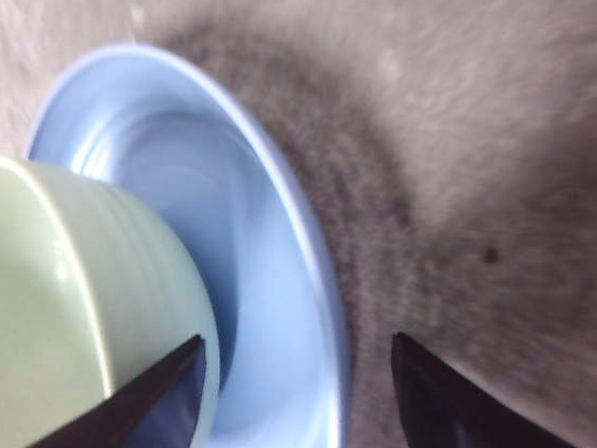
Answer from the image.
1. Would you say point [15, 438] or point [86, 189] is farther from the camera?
point [15, 438]
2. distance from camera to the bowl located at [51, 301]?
20.4 centimetres
